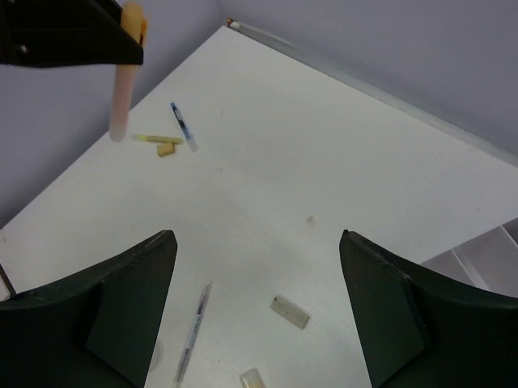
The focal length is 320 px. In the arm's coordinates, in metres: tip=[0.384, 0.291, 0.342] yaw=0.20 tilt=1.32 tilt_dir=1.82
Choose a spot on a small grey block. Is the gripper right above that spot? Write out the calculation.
Small grey block: pixel (290, 311)
Spot straight below the gripper: (308, 312)
Error right in the image ≈ -0.024 m
Error up in the image ≈ 0.002 m
Image right, in the arm's axes = (cos(yaw), sin(yaw)) = (cos(0.20), sin(0.20)) = (0.980, 0.199)
Image up, in the arm's axes = (-sin(yaw), cos(yaw)) = (-0.199, 0.980)
Move = error right × image right + error up × image up = -0.024 × (0.980, 0.199) + 0.002 × (-0.199, 0.980) = (-0.024, -0.003) m
New position = tip + move = (0.384, 0.291) + (-0.024, -0.003) = (0.360, 0.288) m
Distance to move = √((-0.024)² + (-0.003)²) = 0.024 m
Lined up (within 0.02 m)? 0.024 ≥ 0.02, so no
